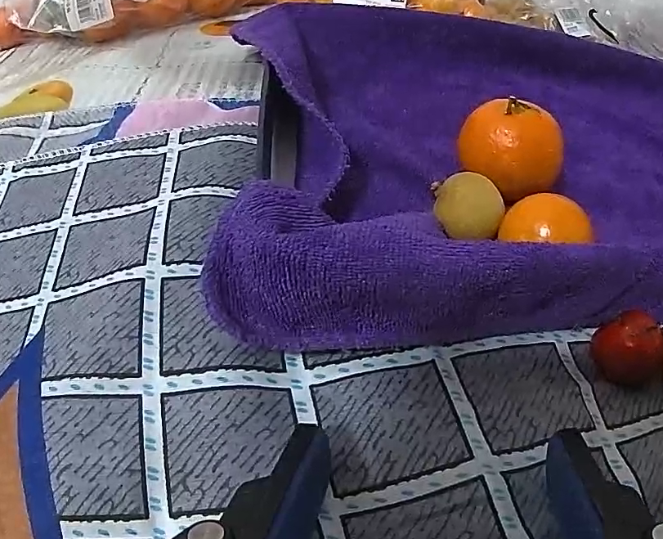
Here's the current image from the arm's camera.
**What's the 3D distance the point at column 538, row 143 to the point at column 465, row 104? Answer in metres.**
0.089 metres

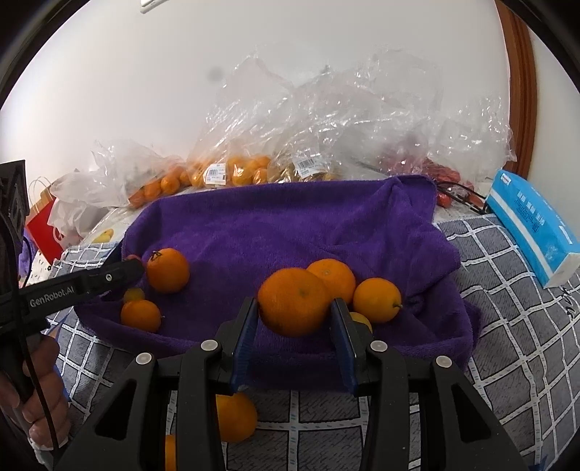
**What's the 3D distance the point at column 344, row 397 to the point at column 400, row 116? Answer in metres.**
0.287 metres

